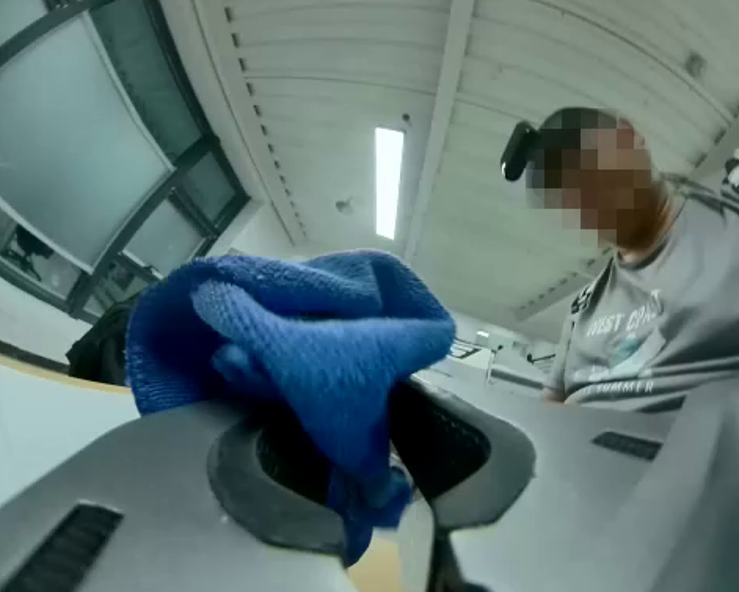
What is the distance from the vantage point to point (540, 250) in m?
2.14

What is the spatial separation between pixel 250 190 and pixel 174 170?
104.8 cm

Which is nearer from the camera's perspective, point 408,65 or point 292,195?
point 408,65

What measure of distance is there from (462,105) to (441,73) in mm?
379

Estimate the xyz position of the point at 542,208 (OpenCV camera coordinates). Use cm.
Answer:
(144.8, -68.7, 162.7)

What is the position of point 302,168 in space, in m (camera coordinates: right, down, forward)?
(-0.796, -1.461, 2.443)

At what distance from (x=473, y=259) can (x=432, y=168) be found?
1.51 m

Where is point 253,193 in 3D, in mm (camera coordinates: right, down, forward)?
(-1558, -1318, 2770)

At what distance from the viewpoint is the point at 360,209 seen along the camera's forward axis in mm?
2749

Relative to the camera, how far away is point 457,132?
143.3cm

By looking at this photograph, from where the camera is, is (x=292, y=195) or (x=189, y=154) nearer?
(x=189, y=154)

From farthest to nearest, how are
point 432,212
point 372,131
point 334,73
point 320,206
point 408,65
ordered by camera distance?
point 320,206, point 432,212, point 372,131, point 334,73, point 408,65

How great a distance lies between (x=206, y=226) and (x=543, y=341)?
551.2cm

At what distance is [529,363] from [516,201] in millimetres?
3182

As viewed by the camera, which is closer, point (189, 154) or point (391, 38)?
point (391, 38)

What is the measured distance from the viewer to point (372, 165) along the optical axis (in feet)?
6.70

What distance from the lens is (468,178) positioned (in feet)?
5.79

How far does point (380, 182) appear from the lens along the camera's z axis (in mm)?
1708

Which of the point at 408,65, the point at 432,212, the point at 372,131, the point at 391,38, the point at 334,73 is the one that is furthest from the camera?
the point at 432,212

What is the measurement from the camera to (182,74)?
1.26m

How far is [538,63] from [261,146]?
2.67m

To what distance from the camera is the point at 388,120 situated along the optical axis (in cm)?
154.7

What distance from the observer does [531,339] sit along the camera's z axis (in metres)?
3.83
